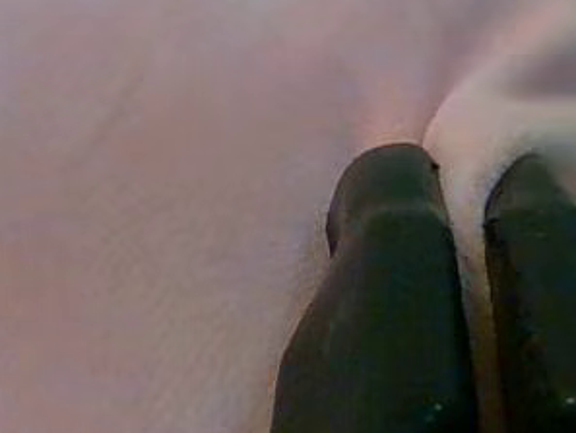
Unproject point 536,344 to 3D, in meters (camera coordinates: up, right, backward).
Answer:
(-0.010, 0.020, -0.063)

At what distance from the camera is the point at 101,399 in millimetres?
85

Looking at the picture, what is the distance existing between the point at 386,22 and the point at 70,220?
2.16 inches

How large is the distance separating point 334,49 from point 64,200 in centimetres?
4.3

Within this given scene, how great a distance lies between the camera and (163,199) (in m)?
0.101

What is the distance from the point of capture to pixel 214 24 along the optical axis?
0.122 metres

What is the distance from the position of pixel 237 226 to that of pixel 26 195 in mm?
27

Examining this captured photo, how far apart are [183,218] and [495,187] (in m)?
0.038

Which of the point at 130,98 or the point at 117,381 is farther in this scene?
the point at 130,98

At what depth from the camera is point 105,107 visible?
4.40 inches

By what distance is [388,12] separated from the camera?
12.2 cm

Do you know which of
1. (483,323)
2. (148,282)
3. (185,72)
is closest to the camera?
(483,323)

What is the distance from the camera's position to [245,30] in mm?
121

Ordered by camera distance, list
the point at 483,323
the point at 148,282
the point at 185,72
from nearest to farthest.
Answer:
the point at 483,323
the point at 148,282
the point at 185,72

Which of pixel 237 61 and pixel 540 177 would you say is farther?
pixel 237 61

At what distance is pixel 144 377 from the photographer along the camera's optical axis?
0.282ft

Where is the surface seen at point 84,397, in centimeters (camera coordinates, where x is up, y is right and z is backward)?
(-1.8, -2.0, -8.6)

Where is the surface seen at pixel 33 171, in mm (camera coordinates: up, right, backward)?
(6, -32, -106)

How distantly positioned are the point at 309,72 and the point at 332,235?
3.9 centimetres

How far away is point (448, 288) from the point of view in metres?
0.066

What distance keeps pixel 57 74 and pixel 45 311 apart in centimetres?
3.9

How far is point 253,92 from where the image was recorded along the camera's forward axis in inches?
4.41
